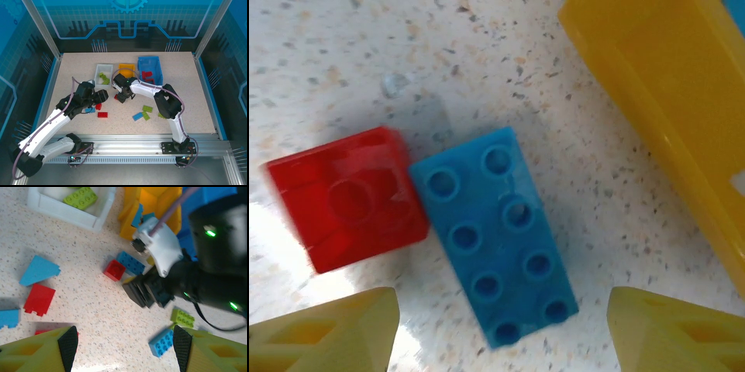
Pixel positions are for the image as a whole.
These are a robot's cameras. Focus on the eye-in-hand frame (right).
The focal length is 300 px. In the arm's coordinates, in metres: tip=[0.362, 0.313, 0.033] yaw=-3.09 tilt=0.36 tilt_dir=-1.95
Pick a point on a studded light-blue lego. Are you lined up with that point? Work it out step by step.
Studded light-blue lego: at (493, 244)
Where the gripper would land: (502, 302)
Offset right in the picture: about -0.003 m
Offset up in the picture: about 0.019 m
Picture right, in the arm's axes = (cos(yaw), sin(yaw)) = (cos(-3.09), sin(-3.09)) = (-0.999, -0.052)
Picture up, in the arm's axes = (-sin(yaw), cos(yaw)) = (0.052, -0.999)
Move = offset right * picture right + offset up * picture up = -0.003 * (-0.999, -0.052) + 0.019 * (0.052, -0.999) = (0.004, -0.019) m
Goal = tip + move = (0.362, 0.313) + (0.004, -0.019) = (0.366, 0.294) m
Distance to move = sqrt(0.004^2 + (-0.019)^2) = 0.019 m
Lined up (within 0.02 m)? 0.019 < 0.02, so yes
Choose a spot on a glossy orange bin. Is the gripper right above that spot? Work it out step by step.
Glossy orange bin: at (667, 93)
Where the gripper would land: (502, 302)
Offset right in the picture: about 0.038 m
Offset up in the picture: about 0.059 m
Picture right, in the arm's axes = (cos(yaw), sin(yaw)) = (cos(-3.09), sin(-3.09)) = (-0.999, -0.052)
Picture up, in the arm's axes = (-sin(yaw), cos(yaw)) = (0.052, -0.999)
Move = offset right * picture right + offset up * picture up = 0.038 * (-0.999, -0.052) + 0.059 * (0.052, -0.999) = (-0.035, -0.061) m
Goal = tip + move = (0.362, 0.313) + (-0.035, -0.061) = (0.327, 0.252) m
Distance to move = sqrt((-0.035)^2 + (-0.061)^2) = 0.070 m
Lined up (within 0.02 m)? 0.070 >= 0.02, so no
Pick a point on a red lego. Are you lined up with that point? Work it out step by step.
Red lego: at (346, 198)
Where the gripper would land: (502, 302)
Offset right in the picture: about -0.041 m
Offset up in the picture: about 0.034 m
Picture right, in the arm's axes = (cos(yaw), sin(yaw)) = (cos(-3.09), sin(-3.09)) = (-0.999, -0.052)
Picture up, in the arm's axes = (-sin(yaw), cos(yaw)) = (0.052, -0.999)
Move = offset right * picture right + offset up * picture up = -0.041 * (-0.999, -0.052) + 0.034 * (0.052, -0.999) = (0.043, -0.032) m
Goal = tip + move = (0.362, 0.313) + (0.043, -0.032) = (0.405, 0.281) m
Distance to move = sqrt(0.043^2 + (-0.032)^2) = 0.054 m
Lined up (within 0.02 m)? 0.054 >= 0.02, so no
